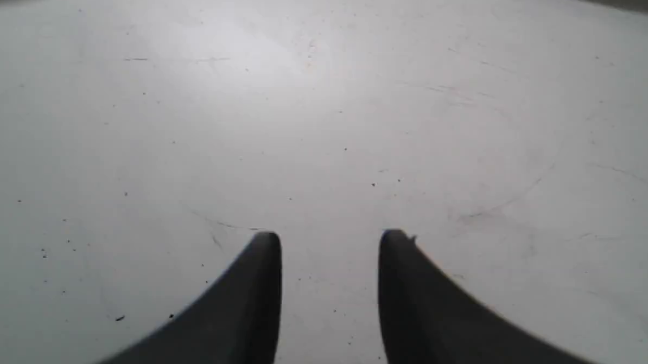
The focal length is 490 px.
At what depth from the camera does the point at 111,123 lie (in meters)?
0.224

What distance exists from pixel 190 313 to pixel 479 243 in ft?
0.582

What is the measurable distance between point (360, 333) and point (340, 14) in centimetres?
14.8

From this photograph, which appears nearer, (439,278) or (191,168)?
(439,278)

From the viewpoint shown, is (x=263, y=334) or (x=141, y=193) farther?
(x=141, y=193)

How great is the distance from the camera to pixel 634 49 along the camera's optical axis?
0.765ft

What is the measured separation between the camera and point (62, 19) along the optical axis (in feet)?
0.732

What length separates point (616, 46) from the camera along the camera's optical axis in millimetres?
233

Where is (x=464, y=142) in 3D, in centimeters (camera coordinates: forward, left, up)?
(23.0, -6.6, 1.8)

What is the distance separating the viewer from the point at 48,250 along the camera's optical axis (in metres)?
0.223

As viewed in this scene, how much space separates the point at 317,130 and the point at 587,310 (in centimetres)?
15.0

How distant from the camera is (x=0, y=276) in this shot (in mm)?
222

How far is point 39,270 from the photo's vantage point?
22.3 cm

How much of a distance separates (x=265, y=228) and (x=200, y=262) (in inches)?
1.28

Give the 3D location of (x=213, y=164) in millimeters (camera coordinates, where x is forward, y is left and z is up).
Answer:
(226, 51, 8)

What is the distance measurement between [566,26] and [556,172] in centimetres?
7.0

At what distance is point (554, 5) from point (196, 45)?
171 mm

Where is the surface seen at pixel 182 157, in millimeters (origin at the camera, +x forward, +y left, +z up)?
(225, 65, 11)

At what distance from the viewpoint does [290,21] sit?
8.94 inches

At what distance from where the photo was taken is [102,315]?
0.224 m

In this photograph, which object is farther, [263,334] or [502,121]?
[502,121]
